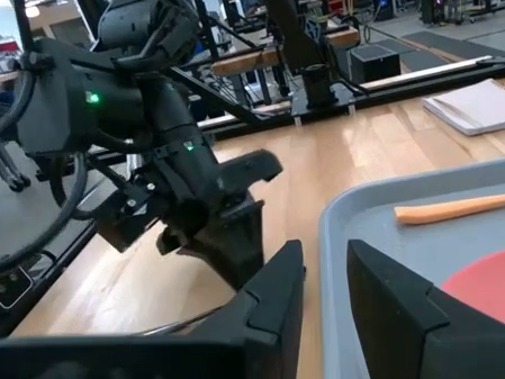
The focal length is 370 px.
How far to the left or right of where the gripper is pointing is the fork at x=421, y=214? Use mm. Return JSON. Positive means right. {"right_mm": 108}
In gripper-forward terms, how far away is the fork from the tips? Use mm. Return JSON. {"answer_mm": 222}
